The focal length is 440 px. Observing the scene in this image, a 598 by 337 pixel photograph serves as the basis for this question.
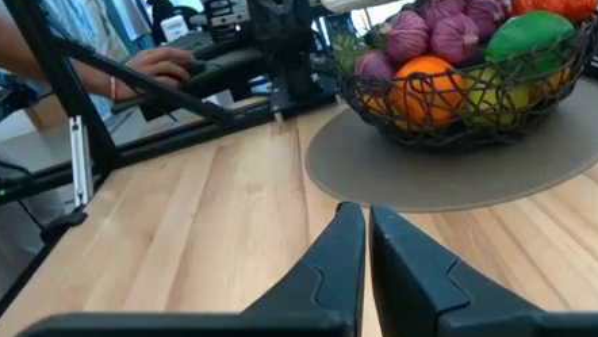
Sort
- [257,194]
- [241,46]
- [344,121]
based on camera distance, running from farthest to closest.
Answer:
[241,46], [344,121], [257,194]

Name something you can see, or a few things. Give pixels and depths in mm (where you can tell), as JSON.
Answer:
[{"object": "dark wire-mesh basket", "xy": [479, 90]}, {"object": "green pepper", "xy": [524, 38], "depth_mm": 382}]

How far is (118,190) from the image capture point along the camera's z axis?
2.276 feet

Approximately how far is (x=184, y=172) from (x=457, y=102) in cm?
42.1

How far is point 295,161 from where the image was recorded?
58.6 cm

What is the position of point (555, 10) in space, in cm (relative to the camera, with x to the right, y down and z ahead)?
(25.4, -15.6, 40.8)

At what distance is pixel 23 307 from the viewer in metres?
0.484

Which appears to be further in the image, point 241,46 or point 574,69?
point 241,46

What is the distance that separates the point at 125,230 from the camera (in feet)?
1.859

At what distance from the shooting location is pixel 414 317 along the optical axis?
0.068 meters

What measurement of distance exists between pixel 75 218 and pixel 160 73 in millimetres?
390

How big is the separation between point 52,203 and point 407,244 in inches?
38.10

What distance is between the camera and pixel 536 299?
0.939 feet

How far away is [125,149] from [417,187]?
0.564 metres

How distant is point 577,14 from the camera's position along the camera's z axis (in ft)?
1.335

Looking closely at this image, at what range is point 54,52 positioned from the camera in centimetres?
69.0

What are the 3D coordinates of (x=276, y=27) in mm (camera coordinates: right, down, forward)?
(-27, -173, 534)

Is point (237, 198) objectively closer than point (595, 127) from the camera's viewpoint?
No
